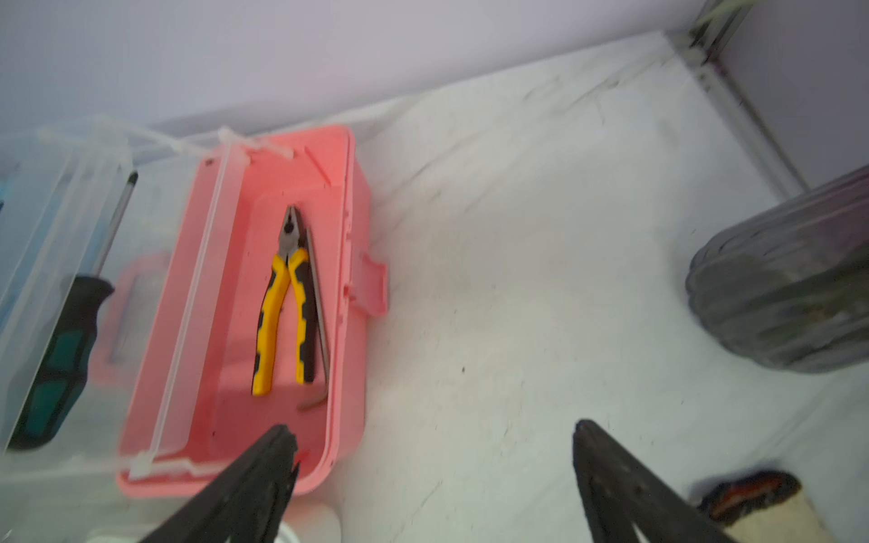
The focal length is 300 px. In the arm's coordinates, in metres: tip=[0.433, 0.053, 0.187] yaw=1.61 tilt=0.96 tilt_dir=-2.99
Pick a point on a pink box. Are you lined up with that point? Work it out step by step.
Pink box: pixel (236, 376)
Where the gripper would land if lowered vertically: (464, 442)
Error right in the image ≈ -0.210 m
Error up in the image ≈ 0.048 m
Image right, in the arm's axes = (cos(yaw), sin(yaw)) = (cos(1.61), sin(1.61)) = (-0.039, 0.999)
Image up, in the arm's axes = (-sin(yaw), cos(yaw)) = (-0.999, -0.039)
Move = error right × image right + error up × image up = -0.210 × (-0.039, 0.999) + 0.048 × (-0.999, -0.039) = (-0.040, -0.212) m
Target = tip + move = (0.433, 0.053) + (-0.040, -0.212) = (0.393, -0.159) m
Distance to move = √((-0.040)² + (-0.212)²) = 0.216 m
Lined up (within 0.02 m)? 0.216 ≥ 0.02, so no
